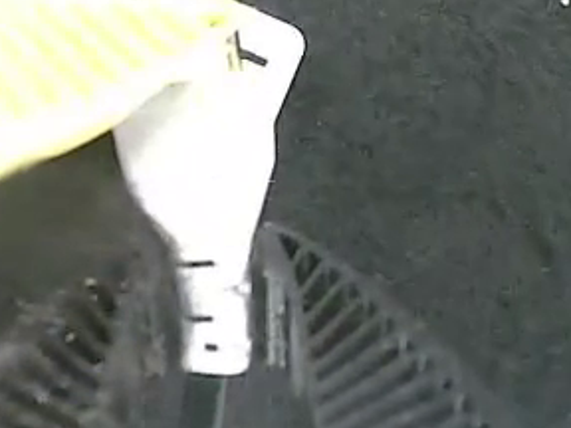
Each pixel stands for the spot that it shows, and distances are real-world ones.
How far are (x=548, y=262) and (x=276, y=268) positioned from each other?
11.4cm

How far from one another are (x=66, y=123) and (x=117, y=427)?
0.106 ft

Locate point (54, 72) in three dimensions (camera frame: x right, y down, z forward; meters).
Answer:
(-0.023, -0.014, 0.090)

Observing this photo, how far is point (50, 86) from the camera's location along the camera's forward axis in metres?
0.09

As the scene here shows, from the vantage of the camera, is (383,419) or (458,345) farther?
(458,345)

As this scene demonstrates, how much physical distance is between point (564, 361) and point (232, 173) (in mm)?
127

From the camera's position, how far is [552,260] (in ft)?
0.71

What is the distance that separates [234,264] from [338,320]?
22 millimetres

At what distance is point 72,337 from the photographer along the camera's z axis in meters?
0.10

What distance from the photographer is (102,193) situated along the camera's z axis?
7.63 inches

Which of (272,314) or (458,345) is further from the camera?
(458,345)

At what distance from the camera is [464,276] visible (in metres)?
0.21

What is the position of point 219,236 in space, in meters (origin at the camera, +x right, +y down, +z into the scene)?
(-0.009, 0.003, 0.126)

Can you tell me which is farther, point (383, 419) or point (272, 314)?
point (272, 314)

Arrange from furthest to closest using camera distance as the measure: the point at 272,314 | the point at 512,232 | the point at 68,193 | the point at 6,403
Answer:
1. the point at 512,232
2. the point at 68,193
3. the point at 272,314
4. the point at 6,403

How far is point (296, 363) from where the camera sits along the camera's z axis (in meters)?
0.11

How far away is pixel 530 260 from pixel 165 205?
0.12 metres

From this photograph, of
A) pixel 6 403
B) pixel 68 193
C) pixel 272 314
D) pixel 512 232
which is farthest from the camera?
pixel 512 232

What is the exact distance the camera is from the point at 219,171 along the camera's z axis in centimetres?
12.6

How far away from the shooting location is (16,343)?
10.1cm

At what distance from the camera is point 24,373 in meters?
0.10

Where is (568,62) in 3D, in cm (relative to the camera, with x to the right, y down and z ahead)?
(6.6, -3.5, 20.8)

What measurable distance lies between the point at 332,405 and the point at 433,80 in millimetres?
121
